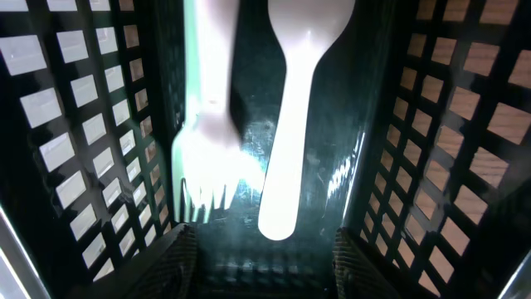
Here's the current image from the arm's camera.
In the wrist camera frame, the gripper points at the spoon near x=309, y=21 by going up.
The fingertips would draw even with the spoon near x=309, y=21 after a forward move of five centimetres.
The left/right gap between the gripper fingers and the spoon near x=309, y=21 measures two centimetres to the right.
